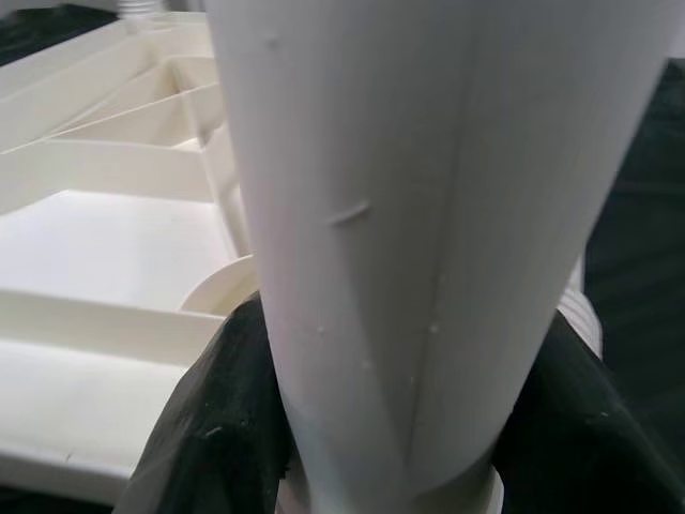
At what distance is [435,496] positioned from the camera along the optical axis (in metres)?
0.062

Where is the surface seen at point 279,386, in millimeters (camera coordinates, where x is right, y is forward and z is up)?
(-9, 62, -19)

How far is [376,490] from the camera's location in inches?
2.41

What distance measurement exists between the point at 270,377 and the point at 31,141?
0.256m

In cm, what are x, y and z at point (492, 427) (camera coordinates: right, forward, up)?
(2.1, 6.0, -2.5)

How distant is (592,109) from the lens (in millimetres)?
46

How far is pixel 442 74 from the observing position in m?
0.042

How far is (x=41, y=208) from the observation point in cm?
23.3

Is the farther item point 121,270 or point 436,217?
point 121,270

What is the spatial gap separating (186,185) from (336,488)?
0.660 feet

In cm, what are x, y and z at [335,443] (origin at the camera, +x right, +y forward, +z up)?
(-0.1, 5.9, -2.6)

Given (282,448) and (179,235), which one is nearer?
(282,448)

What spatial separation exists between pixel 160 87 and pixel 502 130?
0.336 meters

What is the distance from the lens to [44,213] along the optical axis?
0.755ft

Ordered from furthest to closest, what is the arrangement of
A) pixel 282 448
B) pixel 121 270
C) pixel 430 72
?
pixel 121 270 > pixel 282 448 > pixel 430 72

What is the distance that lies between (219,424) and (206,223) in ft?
0.586

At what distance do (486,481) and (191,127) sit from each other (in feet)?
0.859

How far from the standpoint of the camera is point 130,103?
299mm

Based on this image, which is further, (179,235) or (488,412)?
(179,235)

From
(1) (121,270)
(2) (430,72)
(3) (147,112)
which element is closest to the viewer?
(2) (430,72)

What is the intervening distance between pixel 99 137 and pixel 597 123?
0.886 ft

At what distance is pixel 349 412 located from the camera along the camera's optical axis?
55mm

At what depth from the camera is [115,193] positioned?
24.3cm
